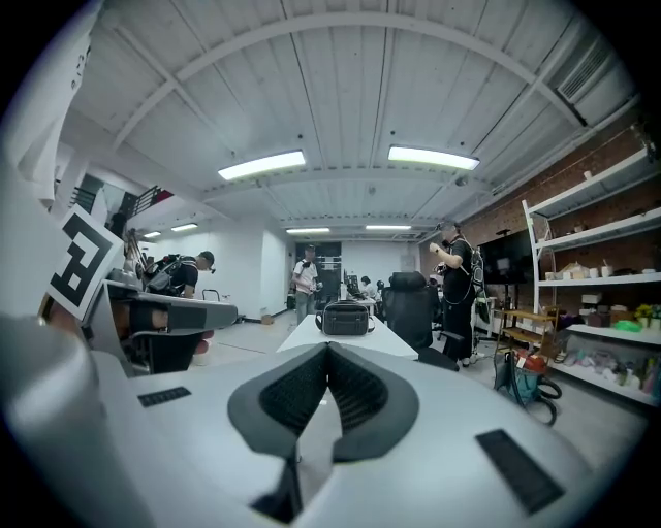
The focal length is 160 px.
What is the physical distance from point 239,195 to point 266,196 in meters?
0.601

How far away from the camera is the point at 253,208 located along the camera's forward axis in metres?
3.510

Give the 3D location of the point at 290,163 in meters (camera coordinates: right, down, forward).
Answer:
(-0.456, -1.253, 1.601)

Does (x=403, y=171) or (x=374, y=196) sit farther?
(x=374, y=196)

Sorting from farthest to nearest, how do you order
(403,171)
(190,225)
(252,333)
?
1. (190,225)
2. (252,333)
3. (403,171)

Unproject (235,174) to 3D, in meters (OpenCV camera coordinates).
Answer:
(-1.224, -1.246, 1.680)

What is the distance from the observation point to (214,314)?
12.2 centimetres

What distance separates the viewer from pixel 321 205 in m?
3.576

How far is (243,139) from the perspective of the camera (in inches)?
59.83

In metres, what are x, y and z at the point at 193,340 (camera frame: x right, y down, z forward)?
(-0.138, 0.072, 0.120)

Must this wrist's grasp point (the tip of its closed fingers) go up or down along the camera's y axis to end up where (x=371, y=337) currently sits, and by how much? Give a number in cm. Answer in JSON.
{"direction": "down", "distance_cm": 31.2}

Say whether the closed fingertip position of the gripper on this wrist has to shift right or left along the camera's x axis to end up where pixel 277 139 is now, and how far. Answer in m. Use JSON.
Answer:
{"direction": "left", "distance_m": 0.664}

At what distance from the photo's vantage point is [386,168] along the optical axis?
214.0cm

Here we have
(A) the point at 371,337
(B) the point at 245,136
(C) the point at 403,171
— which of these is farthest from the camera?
(C) the point at 403,171

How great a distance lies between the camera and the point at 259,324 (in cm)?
336.3

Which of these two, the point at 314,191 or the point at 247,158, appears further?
the point at 314,191

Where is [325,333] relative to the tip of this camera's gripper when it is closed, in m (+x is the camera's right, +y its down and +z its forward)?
(-0.013, 0.295, 0.706)

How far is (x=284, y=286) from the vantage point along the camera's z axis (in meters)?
4.857

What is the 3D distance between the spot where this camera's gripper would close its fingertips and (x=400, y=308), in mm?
1408

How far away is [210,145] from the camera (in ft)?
4.874

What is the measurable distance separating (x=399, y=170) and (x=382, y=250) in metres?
3.022

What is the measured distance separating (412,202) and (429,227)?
1.494m

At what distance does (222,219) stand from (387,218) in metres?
4.607

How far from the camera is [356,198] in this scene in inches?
125.25

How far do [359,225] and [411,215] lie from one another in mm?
1440

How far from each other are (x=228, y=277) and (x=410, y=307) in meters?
4.012
